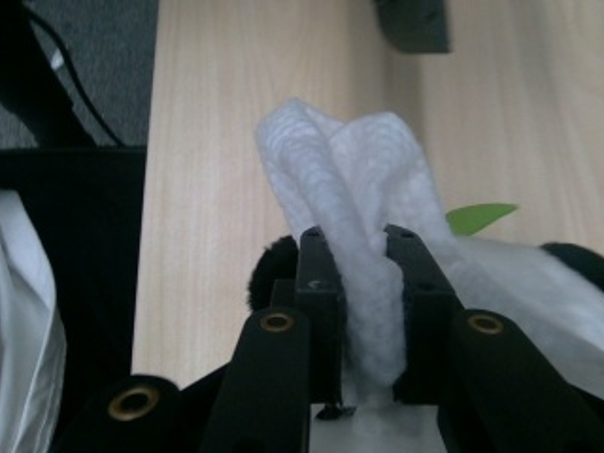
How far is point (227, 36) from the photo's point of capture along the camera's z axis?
0.739 feet

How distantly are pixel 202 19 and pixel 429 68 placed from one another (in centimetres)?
12.8

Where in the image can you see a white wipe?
(350, 189)

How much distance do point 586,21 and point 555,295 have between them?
206 millimetres

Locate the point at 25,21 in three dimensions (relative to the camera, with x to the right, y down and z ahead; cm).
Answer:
(-20.1, -14.9, 30.3)

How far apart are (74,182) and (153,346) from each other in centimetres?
21.1

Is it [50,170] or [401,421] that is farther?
[50,170]

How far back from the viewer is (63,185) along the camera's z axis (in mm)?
335

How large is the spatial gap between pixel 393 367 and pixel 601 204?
19.4 cm

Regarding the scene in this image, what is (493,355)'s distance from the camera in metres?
0.061

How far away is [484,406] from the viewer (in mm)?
54

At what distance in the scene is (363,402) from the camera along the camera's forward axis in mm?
81

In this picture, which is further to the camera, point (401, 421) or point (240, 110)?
point (240, 110)

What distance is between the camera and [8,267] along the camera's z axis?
0.266 metres

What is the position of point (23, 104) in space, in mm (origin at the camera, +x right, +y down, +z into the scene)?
(-254, -111, 380)

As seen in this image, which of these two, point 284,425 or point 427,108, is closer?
point 284,425

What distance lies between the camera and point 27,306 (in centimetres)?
26.1

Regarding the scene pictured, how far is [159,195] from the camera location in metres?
0.206
